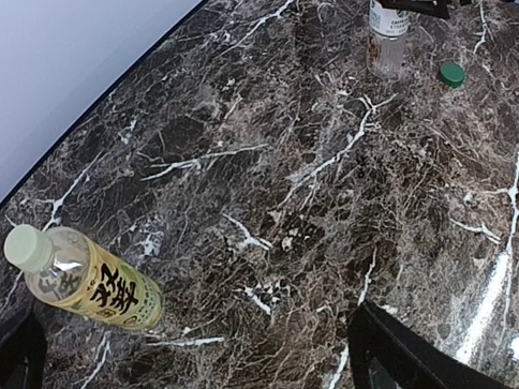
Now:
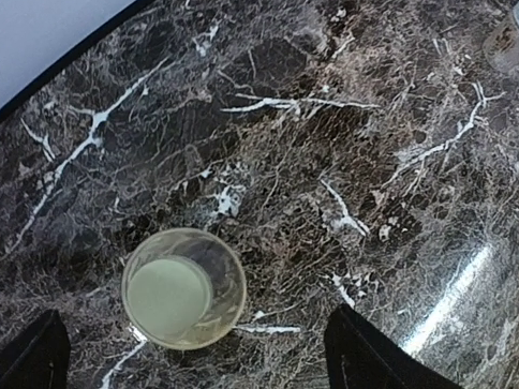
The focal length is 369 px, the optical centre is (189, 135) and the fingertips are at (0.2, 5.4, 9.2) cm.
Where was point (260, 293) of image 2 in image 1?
[184, 312]
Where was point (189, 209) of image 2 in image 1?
[123, 256]
